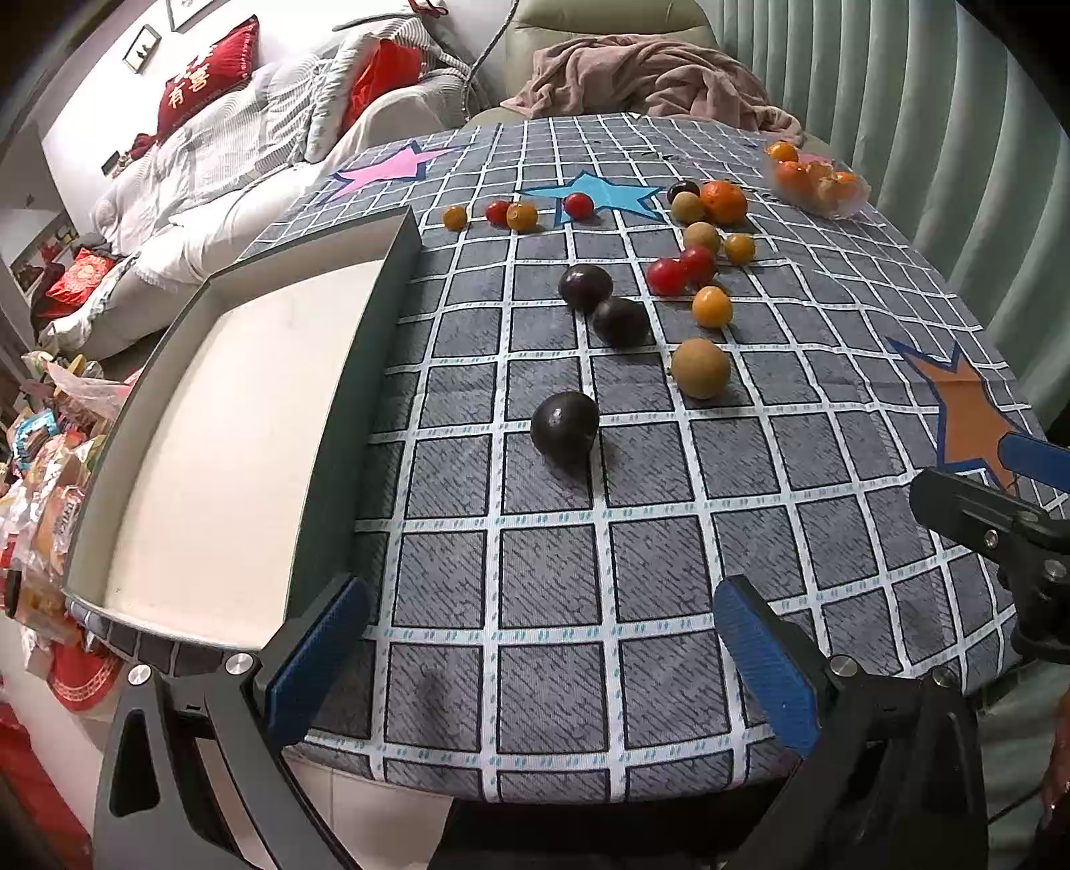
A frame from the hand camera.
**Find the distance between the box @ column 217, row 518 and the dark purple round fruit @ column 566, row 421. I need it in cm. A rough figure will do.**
About 18 cm.

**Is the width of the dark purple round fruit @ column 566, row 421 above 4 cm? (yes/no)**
No.

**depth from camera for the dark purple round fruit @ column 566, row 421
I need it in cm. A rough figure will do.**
About 15 cm.

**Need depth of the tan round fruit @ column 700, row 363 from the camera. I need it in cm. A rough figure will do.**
About 16 cm.

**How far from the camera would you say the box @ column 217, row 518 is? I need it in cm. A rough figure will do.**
About 16 cm.

